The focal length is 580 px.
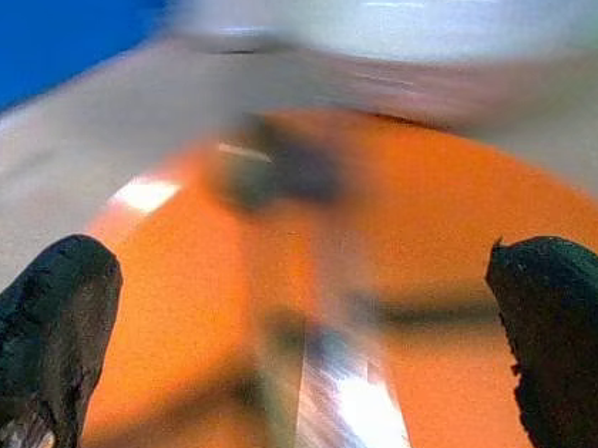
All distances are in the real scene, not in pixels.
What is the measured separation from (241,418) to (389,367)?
0.047 metres

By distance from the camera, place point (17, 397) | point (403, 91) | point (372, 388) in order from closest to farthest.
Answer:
point (17, 397), point (372, 388), point (403, 91)

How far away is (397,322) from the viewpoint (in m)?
0.189

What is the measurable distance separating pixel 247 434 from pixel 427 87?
0.142 metres

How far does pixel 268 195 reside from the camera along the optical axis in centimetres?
24.4

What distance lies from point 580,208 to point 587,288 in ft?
0.525

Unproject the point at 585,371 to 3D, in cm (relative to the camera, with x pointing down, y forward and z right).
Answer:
(1.9, 7.8, 3.7)

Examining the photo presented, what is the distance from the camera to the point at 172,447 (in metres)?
0.166

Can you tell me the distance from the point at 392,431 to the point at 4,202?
9.52 inches

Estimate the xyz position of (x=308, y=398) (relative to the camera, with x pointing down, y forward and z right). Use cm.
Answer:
(5.1, 17.2, 0.3)

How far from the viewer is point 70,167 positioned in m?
0.322

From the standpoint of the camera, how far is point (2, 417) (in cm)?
6.1

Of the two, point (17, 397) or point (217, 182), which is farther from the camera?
point (217, 182)

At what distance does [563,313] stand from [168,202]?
0.196 metres

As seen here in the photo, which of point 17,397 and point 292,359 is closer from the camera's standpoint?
point 17,397

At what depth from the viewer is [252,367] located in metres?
0.182

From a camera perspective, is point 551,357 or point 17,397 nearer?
point 17,397

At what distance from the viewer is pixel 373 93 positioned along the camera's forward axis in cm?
24.0

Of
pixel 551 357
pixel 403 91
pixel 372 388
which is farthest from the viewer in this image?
pixel 403 91

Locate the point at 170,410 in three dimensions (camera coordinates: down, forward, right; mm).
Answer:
(56, 175, -39)

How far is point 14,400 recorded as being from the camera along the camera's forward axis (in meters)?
0.062

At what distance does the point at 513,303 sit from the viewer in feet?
0.320
